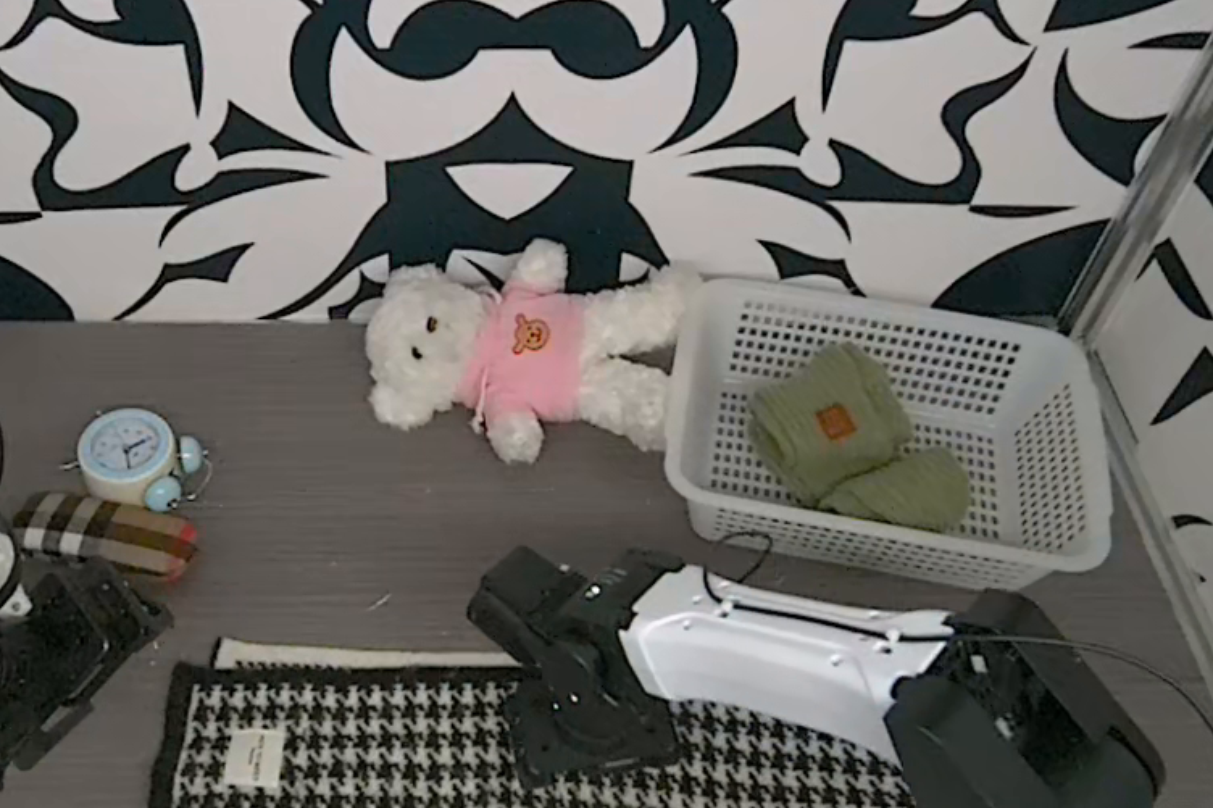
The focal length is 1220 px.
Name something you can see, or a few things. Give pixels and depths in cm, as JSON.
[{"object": "small blue alarm clock", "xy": [121, 452], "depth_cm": 106.5}, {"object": "white teddy bear pink shirt", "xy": [526, 350], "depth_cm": 109.3}, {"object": "white plastic basket", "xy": [949, 442], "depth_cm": 112.6}]
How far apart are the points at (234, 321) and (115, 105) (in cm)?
24.7
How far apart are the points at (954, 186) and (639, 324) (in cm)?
32.7
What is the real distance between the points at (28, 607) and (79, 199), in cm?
53.2
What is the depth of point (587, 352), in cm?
110.9
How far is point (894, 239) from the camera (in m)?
1.19
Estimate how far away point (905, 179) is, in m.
1.14
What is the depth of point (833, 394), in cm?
105.2
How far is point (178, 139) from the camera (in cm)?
110.4
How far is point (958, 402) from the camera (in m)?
1.14
